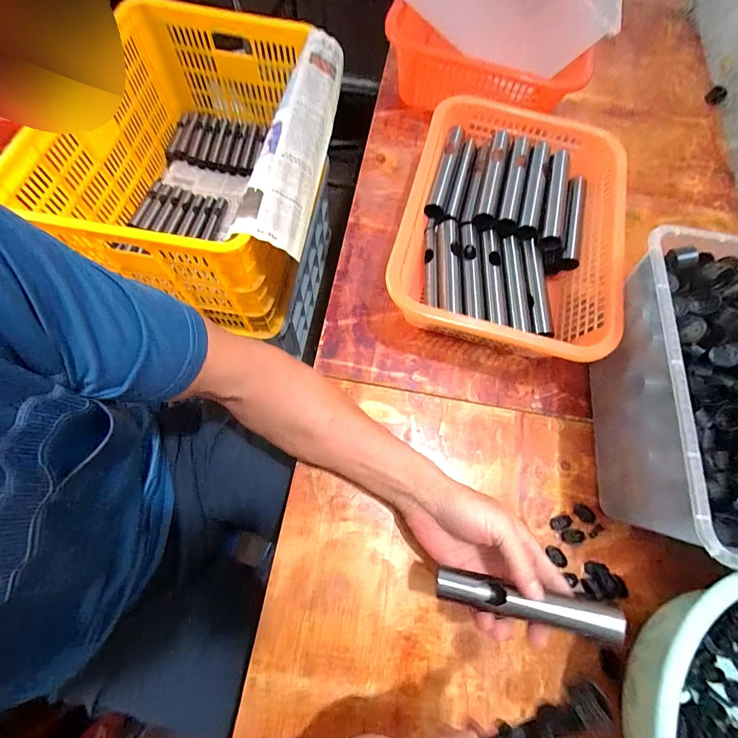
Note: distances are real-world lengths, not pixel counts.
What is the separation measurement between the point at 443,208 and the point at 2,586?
51.0 centimetres

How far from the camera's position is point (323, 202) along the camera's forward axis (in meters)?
1.039

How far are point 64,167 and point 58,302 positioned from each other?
0.657m

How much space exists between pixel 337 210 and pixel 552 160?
3.557ft

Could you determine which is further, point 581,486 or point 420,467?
point 581,486

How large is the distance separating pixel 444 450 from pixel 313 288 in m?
0.854

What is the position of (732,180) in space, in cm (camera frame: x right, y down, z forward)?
(58.9, -30.5, 55.8)

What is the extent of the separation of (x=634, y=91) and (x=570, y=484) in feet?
2.285

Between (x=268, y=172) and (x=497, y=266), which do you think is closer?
(x=497, y=266)

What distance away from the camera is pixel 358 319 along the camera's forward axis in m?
0.444

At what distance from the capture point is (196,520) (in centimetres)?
43.6

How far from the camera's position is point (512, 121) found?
0.461 metres

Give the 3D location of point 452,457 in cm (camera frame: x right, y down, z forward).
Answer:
(9.6, 10.1, 39.4)

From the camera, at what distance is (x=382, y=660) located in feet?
1.066

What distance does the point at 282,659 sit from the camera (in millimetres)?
321

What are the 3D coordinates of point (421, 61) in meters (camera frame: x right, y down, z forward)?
(0.073, -0.429, 0.481)

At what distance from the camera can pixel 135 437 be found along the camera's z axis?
34.8 centimetres

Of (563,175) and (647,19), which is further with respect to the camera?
(647,19)

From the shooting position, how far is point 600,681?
1.074 feet

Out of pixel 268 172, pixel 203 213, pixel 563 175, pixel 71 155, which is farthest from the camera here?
pixel 203 213

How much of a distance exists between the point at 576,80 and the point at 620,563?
2.022ft

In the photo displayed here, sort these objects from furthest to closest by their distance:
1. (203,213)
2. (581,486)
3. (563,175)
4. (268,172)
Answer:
(203,213) > (268,172) > (563,175) > (581,486)

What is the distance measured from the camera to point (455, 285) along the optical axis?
42.3cm
